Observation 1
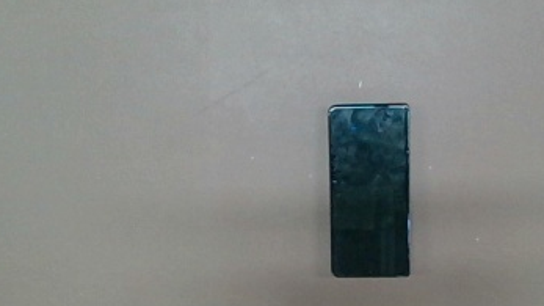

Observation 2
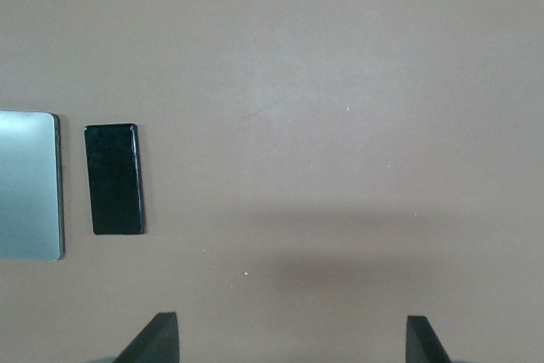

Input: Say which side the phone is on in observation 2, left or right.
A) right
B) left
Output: B
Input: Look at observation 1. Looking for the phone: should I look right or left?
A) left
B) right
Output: B
